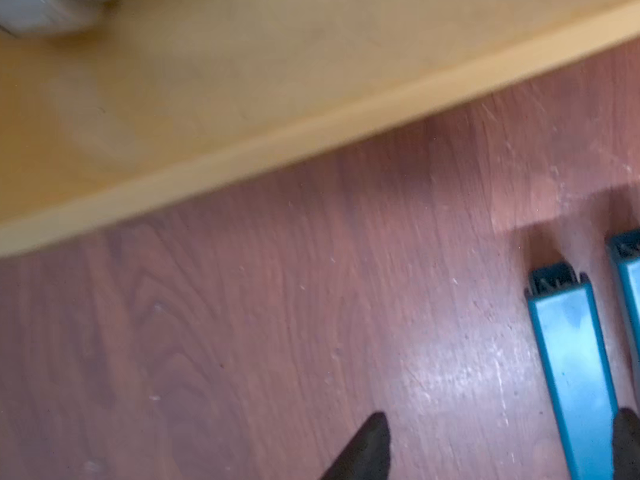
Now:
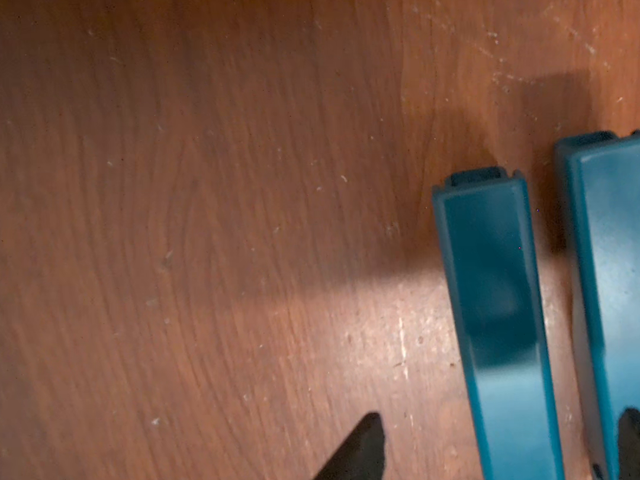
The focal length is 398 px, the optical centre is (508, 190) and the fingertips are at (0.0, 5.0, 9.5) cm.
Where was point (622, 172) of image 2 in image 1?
out of view
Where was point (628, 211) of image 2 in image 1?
out of view
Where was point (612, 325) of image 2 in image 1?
out of view
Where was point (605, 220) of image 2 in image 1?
out of view
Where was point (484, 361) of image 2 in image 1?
[571, 411]
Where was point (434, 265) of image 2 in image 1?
[524, 338]
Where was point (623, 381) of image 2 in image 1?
out of view
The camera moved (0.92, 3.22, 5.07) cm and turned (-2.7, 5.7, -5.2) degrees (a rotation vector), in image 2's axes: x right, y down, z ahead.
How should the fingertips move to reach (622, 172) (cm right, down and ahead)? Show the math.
In image 1: out of view, so can't triangulate
Depth by eye ≈ 11.4 cm
Right of the camera = (x - centre x) · depth / focal length = (622 - 508) · 11.4 / 398 = 3.3 cm
Down from the camera = (y - centre y) · depth / focal length = (172 - 190) · 11.4 / 398 = -0.5 cm
From the fingertips = (right, down, depth) - fingertips = (3.3, -0.5, 11.4) - (0.0, 5.0, 9.5) = (3.3, -5.5, 1.9) cm
Is that point where the fingertips would close? no
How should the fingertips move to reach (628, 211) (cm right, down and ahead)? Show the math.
In image 1: out of view, so can't triangulate
Depth by eye ≈ 11.6 cm
Right of the camera = (x - centre x) · depth / focal length = (628 - 508) · 11.6 / 398 = 3.5 cm
Down from the camera = (y - centre y) · depth / focal length = (211 - 190) · 11.6 / 398 = 0.6 cm
From the fingertips = (right, down, depth) - fingertips = (3.5, 0.6, 11.6) - (0.0, 5.0, 9.5) = (3.5, -4.4, 2.1) cm
Is that point where the fingertips would close? no
